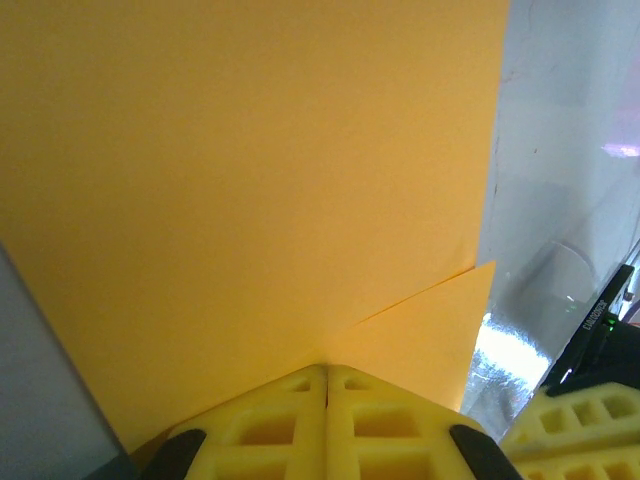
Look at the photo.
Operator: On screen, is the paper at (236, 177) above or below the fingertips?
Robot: The paper at (236, 177) appears above the fingertips in the picture.
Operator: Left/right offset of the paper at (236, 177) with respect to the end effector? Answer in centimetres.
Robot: Roughly 1.5 centimetres left.
